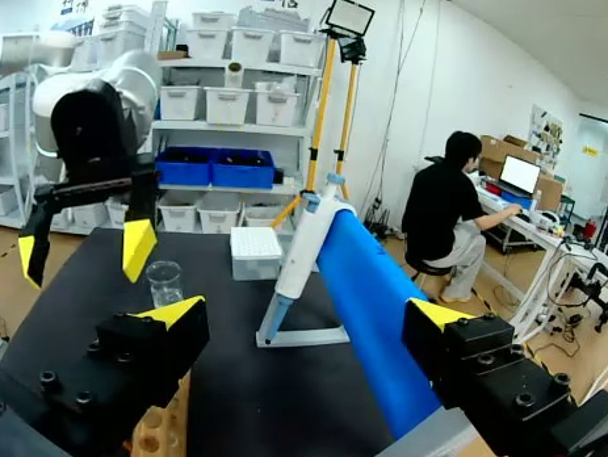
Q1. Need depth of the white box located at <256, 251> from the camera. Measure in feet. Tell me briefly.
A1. 1.9ft.

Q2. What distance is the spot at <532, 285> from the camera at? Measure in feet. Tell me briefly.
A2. About 3.9ft.

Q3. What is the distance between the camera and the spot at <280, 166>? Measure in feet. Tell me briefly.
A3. Somewhere near 7.8ft.

